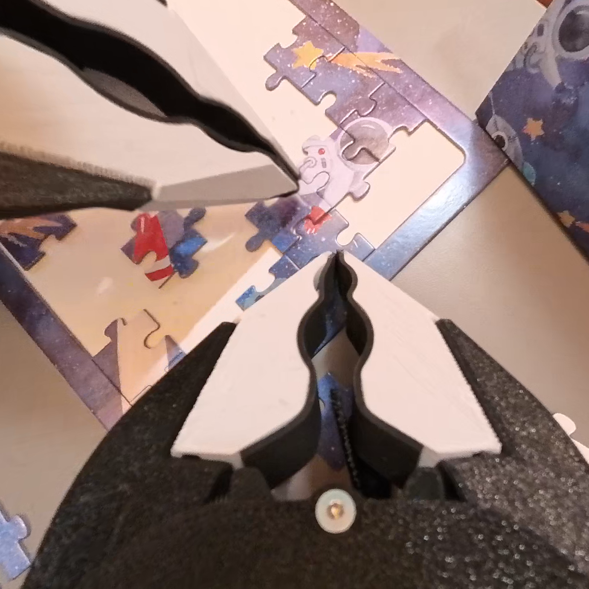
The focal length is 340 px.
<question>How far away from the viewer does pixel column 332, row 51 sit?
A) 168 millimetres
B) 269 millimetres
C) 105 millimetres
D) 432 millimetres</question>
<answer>A</answer>
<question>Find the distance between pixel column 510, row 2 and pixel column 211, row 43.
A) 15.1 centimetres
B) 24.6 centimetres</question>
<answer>A</answer>
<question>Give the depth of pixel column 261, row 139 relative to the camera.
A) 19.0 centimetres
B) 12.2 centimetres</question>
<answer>B</answer>
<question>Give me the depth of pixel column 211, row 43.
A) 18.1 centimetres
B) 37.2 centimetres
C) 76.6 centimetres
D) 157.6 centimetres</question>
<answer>A</answer>
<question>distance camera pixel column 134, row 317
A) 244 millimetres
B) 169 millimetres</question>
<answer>B</answer>
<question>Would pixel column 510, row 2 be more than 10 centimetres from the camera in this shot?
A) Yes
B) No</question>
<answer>A</answer>
